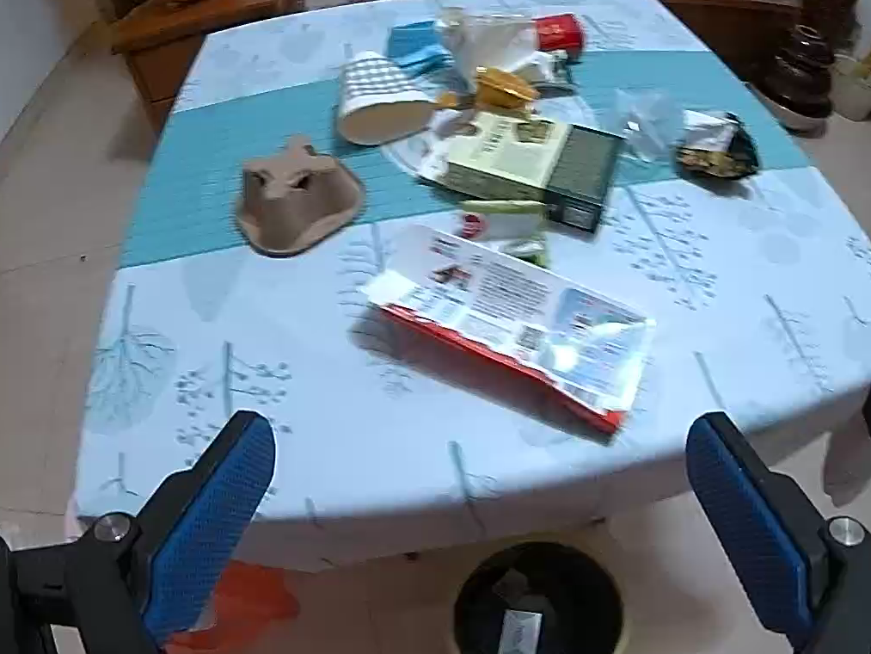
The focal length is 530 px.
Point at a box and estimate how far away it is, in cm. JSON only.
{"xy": [560, 165], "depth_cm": 40.1}
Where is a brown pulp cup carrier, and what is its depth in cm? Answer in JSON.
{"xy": [297, 197], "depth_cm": 37.7}
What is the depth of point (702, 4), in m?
1.478
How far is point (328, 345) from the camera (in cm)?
33.9
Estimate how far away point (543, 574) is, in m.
0.757
